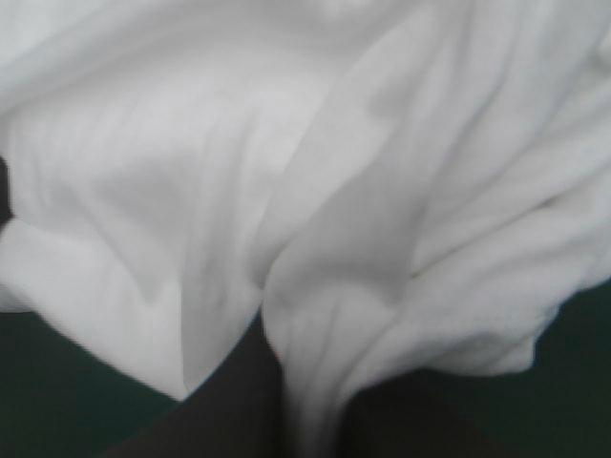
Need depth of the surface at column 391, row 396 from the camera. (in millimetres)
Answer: I'd estimate 76 millimetres.
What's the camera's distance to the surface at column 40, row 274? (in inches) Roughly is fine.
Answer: It's 7 inches away.
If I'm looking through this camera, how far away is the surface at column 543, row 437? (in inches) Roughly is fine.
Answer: Roughly 5 inches.
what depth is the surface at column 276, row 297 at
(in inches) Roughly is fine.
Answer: Approximately 4 inches.
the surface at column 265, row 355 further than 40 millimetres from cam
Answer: Yes
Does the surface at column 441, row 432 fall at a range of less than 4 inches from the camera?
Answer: Yes
